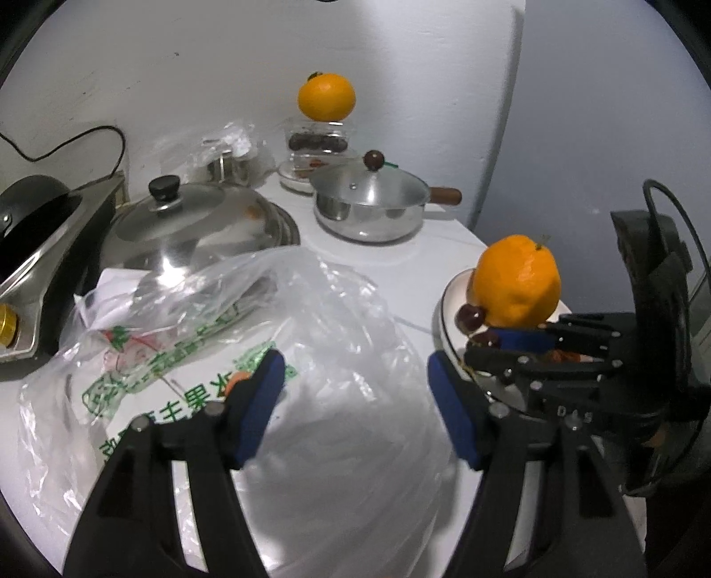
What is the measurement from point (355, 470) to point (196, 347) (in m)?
0.162

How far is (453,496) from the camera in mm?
141

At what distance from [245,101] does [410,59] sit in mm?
384

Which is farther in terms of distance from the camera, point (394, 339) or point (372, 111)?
point (372, 111)

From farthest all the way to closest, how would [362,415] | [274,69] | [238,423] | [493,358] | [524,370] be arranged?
1. [274,69]
2. [362,415]
3. [493,358]
4. [524,370]
5. [238,423]

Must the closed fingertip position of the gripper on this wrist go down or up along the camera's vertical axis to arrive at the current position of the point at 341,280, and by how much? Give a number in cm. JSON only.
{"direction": "up", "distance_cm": 4.0}

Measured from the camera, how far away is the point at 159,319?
160 mm

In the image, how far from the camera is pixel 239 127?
372 mm

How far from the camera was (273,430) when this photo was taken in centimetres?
17.1

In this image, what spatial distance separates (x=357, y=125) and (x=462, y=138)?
1.064 feet

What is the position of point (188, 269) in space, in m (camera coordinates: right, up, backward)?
(-0.162, 0.018, -0.231)

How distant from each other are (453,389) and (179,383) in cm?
21.1

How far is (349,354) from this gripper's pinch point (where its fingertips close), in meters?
0.042

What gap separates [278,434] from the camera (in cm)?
16.9

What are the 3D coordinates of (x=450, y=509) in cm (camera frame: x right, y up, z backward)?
(6.7, -15.5, -13.4)

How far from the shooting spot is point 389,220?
0.321 meters

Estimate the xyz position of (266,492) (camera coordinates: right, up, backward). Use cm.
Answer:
(-5.8, -13.6, -13.5)

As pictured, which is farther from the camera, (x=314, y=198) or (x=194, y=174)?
(x=194, y=174)

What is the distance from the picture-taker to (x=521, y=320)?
0.698 ft

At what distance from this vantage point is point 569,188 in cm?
34.1

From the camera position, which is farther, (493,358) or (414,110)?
(414,110)

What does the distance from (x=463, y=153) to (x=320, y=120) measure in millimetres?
486

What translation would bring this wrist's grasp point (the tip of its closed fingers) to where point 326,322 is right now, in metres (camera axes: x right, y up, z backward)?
(-0.018, 0.012, -0.043)

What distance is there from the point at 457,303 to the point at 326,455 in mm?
190

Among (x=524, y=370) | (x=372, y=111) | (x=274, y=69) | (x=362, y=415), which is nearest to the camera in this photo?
(x=524, y=370)

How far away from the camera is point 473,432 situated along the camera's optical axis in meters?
0.067

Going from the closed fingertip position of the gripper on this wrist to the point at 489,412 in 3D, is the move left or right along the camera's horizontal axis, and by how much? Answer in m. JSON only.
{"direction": "right", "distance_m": 0.043}
